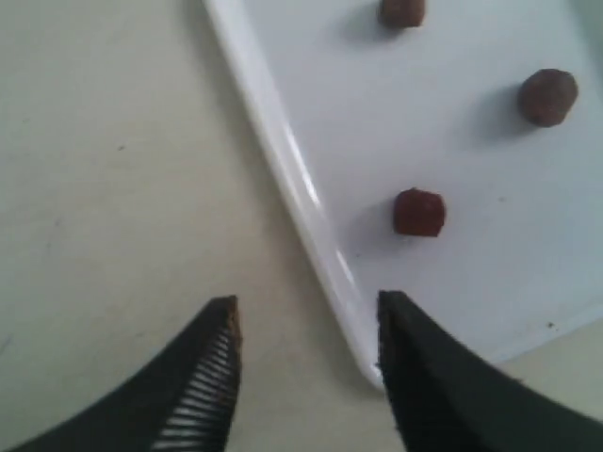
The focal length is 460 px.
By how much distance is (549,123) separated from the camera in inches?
9.11

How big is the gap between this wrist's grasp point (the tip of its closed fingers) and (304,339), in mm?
143

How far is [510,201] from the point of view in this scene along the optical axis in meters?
0.248

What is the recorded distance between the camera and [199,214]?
0.255 meters

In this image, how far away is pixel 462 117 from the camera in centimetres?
24.6

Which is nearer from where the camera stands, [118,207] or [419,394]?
[419,394]

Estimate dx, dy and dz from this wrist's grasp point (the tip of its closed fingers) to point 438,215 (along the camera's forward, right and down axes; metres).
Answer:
(0.111, 0.067, -0.027)

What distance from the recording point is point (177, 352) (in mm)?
89

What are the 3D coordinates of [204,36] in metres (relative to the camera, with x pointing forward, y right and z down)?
(0.251, -0.051, -0.091)

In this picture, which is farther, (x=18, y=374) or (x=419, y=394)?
(x=18, y=374)

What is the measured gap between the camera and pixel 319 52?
9.76 inches

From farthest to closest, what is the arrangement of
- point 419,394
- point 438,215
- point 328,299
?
point 328,299
point 438,215
point 419,394

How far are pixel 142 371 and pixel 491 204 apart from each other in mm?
212

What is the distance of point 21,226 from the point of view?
0.844ft

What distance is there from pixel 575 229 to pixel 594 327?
0.176 ft

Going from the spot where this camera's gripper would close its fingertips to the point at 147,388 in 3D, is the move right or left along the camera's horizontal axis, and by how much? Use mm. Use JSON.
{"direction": "left", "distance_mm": 27}

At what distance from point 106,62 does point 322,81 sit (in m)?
0.117

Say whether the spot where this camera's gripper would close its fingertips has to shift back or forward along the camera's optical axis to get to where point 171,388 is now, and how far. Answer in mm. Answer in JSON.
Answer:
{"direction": "back", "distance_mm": 42}

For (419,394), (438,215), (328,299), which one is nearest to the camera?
(419,394)

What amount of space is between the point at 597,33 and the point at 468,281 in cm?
14.5

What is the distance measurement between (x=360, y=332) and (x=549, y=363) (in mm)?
103

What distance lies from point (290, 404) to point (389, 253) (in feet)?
0.327

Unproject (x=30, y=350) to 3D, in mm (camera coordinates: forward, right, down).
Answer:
(260, -149, 81)

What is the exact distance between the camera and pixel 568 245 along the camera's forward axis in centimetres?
24.8

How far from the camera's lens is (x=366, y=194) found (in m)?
0.249

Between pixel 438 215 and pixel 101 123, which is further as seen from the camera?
pixel 101 123

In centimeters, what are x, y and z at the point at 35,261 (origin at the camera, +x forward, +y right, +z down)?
(25.8, -14.6, 3.1)
